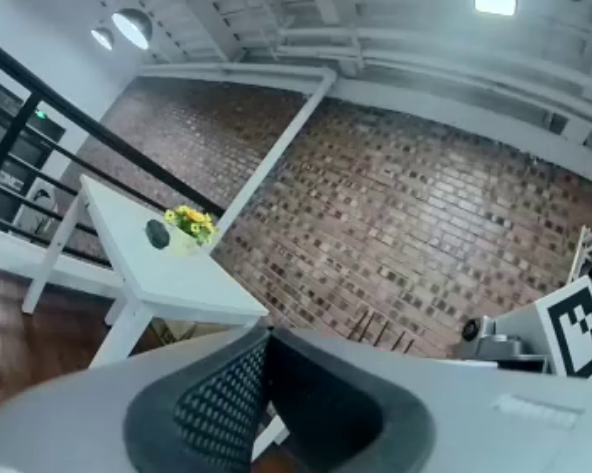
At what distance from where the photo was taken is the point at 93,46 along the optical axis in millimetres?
3679

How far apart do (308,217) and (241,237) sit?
0.578 m

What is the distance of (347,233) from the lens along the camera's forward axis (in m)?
1.695

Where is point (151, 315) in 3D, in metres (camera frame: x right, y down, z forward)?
(-0.338, 0.197, 0.549)

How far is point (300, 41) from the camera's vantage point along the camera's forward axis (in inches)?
85.20

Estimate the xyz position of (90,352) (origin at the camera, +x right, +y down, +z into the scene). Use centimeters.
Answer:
(-101.7, 63.4, 103.1)

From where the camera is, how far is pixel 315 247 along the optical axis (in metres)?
1.752

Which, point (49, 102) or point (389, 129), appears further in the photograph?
point (389, 129)

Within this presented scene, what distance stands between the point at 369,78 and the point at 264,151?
123.2cm

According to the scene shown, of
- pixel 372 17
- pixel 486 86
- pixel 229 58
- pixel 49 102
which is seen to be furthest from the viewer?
pixel 229 58

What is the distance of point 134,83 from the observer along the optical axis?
490.2cm

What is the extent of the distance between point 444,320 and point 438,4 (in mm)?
2114

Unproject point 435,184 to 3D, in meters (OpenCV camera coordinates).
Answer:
(0.920, -0.316, 1.565)

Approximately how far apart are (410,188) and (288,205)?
884mm

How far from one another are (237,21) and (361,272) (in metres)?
3.303

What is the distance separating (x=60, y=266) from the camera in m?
1.203

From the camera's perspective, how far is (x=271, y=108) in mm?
2412

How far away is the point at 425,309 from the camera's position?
138.0 cm

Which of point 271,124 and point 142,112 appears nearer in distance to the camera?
point 271,124

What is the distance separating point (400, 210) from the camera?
5.280 ft

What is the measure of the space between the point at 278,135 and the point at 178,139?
5.104ft

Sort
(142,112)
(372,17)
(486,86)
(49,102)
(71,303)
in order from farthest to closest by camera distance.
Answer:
(142,112) → (372,17) → (486,86) → (71,303) → (49,102)

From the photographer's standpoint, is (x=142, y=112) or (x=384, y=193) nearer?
(x=384, y=193)
